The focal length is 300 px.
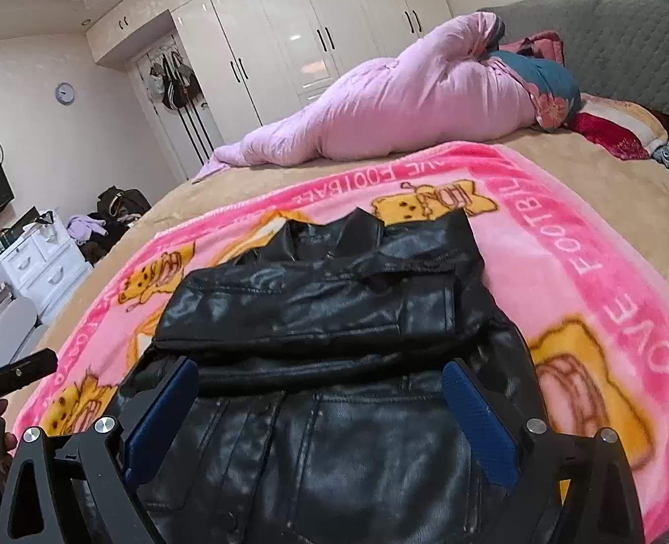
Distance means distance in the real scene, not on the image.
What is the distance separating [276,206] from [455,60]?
2.174ft

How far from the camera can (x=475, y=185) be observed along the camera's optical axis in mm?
487

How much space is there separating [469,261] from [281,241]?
284 millimetres

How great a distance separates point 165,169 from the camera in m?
3.044

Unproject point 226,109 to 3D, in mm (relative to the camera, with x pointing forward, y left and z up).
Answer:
(2302, 957, 1471)

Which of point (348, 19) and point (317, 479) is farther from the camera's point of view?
point (348, 19)

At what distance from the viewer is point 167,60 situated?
2.299m

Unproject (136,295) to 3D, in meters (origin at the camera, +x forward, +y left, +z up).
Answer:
(0.556, 0.430, -0.049)

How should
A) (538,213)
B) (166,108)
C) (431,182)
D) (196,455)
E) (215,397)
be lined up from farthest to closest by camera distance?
(166,108) > (431,182) > (538,213) > (215,397) > (196,455)

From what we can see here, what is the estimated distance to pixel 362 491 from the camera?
0.161 metres

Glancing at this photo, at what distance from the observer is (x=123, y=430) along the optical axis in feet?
0.202

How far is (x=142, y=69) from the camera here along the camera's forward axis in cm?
232.7

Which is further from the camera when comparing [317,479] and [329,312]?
[329,312]

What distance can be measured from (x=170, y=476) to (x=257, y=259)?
344mm

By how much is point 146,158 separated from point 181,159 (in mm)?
478

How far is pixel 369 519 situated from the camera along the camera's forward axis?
0.142m

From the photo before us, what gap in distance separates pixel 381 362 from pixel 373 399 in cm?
3.4

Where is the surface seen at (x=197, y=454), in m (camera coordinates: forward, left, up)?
(0.214, 0.122, -0.163)

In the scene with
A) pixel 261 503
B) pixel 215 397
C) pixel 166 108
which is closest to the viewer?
pixel 261 503

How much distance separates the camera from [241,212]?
72.9 centimetres

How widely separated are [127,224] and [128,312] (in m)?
1.758

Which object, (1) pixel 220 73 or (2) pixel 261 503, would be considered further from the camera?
(1) pixel 220 73

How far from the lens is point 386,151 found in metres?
0.814
